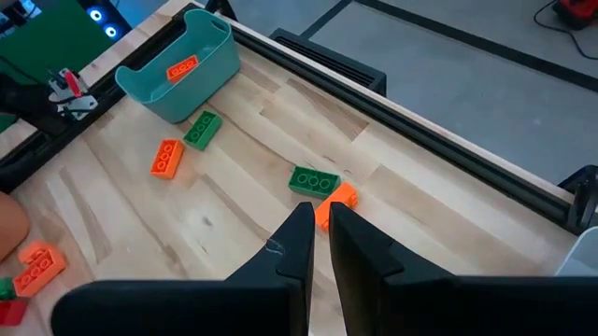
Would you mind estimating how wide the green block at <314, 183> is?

0.035 metres.

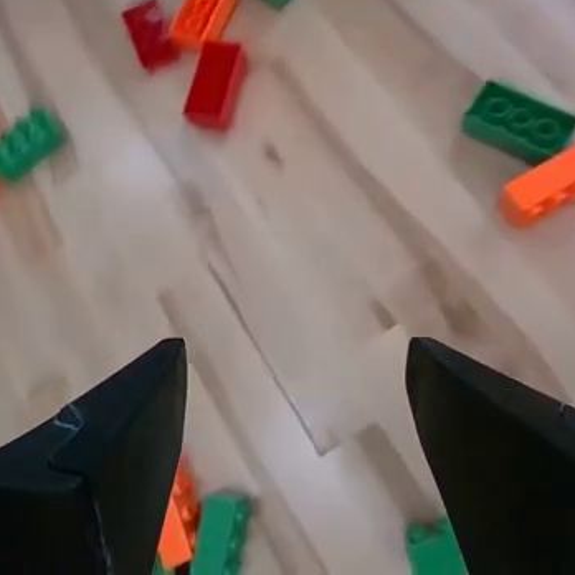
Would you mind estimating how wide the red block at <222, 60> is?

0.035 metres.

